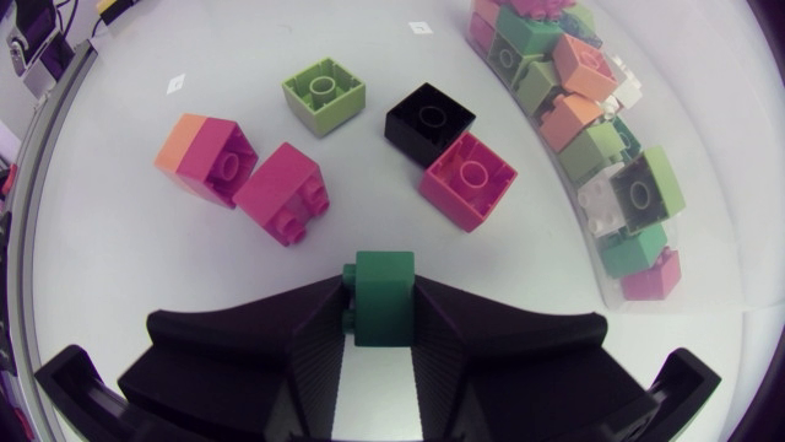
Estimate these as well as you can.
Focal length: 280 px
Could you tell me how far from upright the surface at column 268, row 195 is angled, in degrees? 89
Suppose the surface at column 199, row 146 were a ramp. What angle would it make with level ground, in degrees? 1
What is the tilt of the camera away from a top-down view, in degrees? 19
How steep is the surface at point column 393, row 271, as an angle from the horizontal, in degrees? 4
